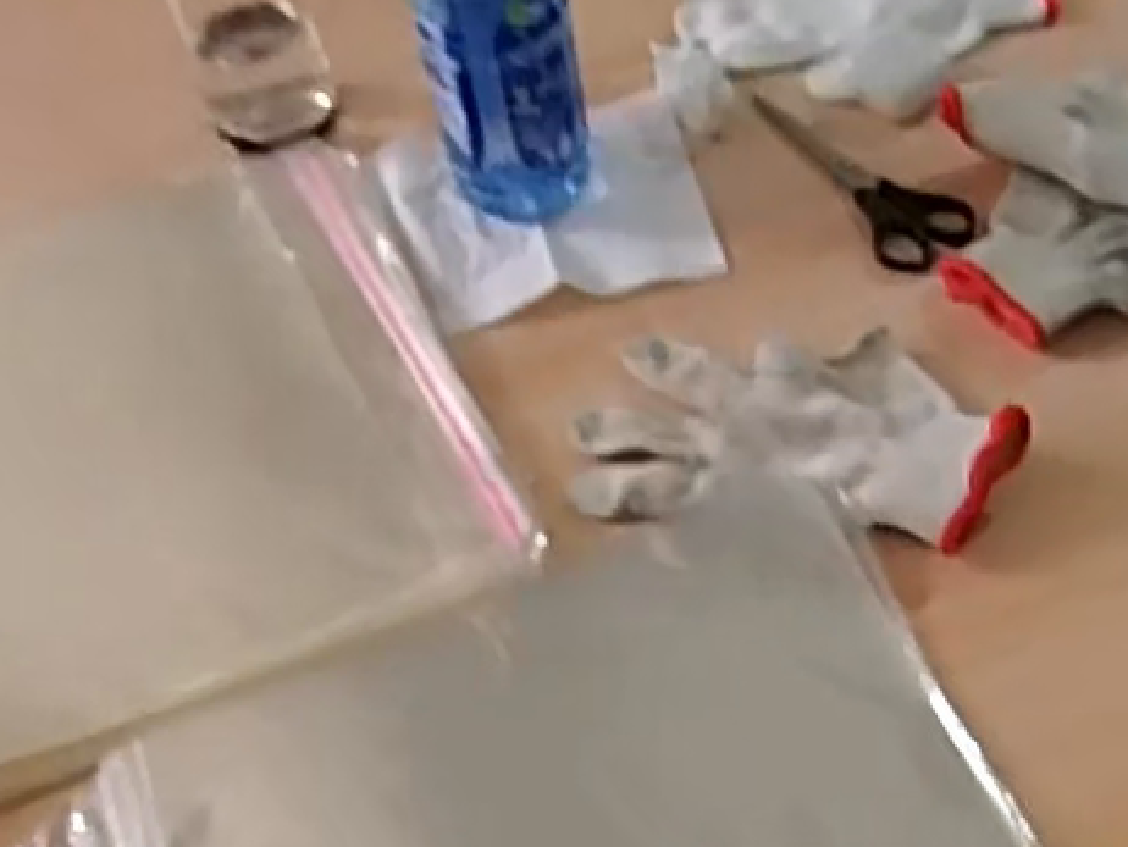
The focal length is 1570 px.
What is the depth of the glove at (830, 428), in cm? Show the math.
Edge pixels: (580, 419), (1023, 460)
Actual span ≈ 19.0 cm
Span in the image = √((1023 - 580)² + (460 - 419)²) = 445 px
Distance from the camera = focal length · actual span / span in the image = 1570 · 19.0 / 445 = 67.0 cm
